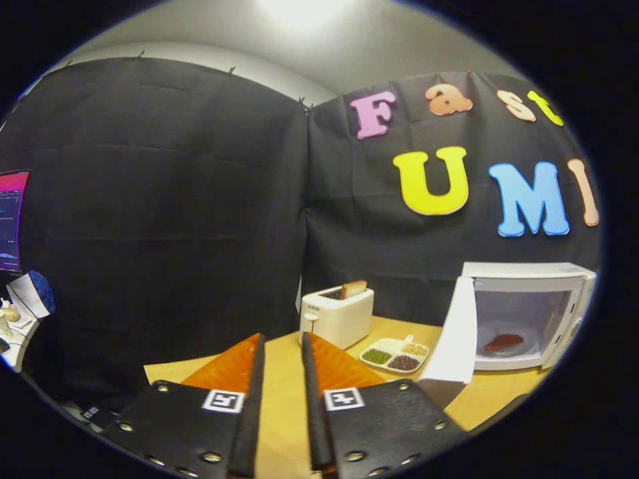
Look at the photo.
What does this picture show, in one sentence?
A gripper's view of a table with a toaster, a divided dish and an open microwave, in front of a black curtain with colourful letters on it.
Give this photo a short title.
Gripper at a tabletop kitchen setup
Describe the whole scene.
A two-fingered gripper with orange tips and black-and-white markers reaches over a light wooden table. On the table are a white toaster with bread in it, a white divided dish of small beans or grains, and an open white microwave with reddish-brown food inside. Black curtains hang behind, with colourful letters spelling "Fast UMI".
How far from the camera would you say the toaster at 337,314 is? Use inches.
17.6
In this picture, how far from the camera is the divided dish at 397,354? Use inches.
16.9
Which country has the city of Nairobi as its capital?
Kenya
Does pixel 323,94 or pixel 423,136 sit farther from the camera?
pixel 323,94
